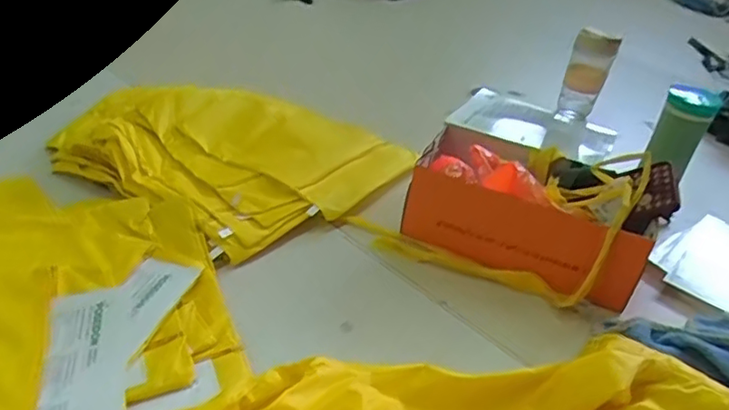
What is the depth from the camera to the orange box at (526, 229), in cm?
81.2
